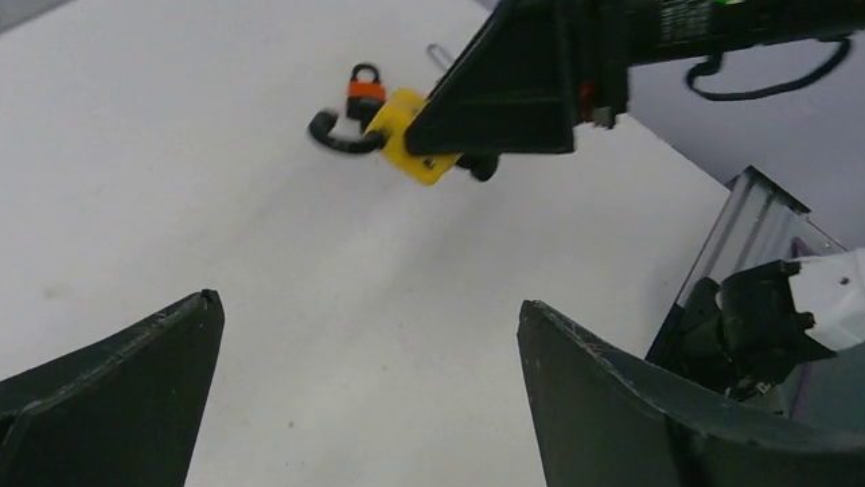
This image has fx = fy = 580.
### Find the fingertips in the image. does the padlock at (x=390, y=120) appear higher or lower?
Higher

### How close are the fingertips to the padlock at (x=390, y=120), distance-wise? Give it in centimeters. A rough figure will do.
Around 16cm

